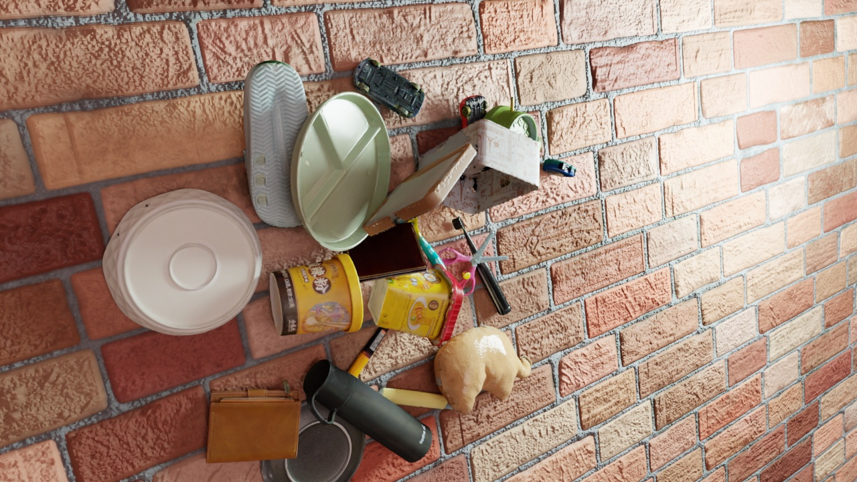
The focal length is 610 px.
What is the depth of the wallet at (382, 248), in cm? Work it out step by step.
Edges: (346, 253), (417, 234)
Actual size parallel to the image plane ≈ 11.5 cm
Apparent size = √((417 - 346)² + (253 - 234)²) = 73 px
Depth = focal length × actual size / apparent size = 610 × 11.5 / 73 = 96.1 cm
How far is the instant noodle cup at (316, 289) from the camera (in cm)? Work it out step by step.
Edges: (270, 294), (362, 294)
Actual size parallel to the image plane ≈ 13.5 cm
Apparent size = 362 - 270 = 92 px
Depth = focal length × actual size / apparent size = 610 × 13.5 / 92 = 89.5 cm
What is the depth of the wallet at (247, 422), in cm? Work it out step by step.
Edges: (208, 423), (299, 423)
Actual size parallel to the image plane ≈ 13.5 cm
Apparent size = 299 - 208 = 91 px
Depth = focal length × actual size / apparent size = 610 × 13.5 / 91 = 90.5 cm
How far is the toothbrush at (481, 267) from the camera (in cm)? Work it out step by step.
Edges: (456, 217), (506, 313)
Actual size parallel to the image plane ≈ 19.7 cm
Apparent size = √((506 - 456)² + (313 - 217)²) = 108 px
Depth = focal length × actual size / apparent size = 610 × 19.7 / 108 = 111.3 cm
